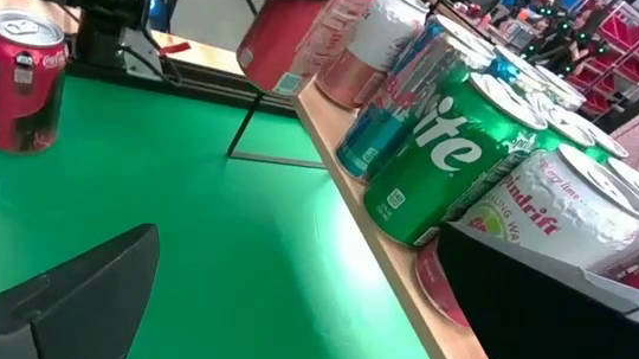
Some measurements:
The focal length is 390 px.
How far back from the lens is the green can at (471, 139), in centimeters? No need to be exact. 23
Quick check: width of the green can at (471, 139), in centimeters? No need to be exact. 6
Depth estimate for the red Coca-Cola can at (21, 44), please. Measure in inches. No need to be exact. 12
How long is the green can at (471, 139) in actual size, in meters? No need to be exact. 0.12
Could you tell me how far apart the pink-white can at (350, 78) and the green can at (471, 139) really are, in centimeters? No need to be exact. 19
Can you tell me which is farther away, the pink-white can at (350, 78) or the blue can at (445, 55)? pink-white can
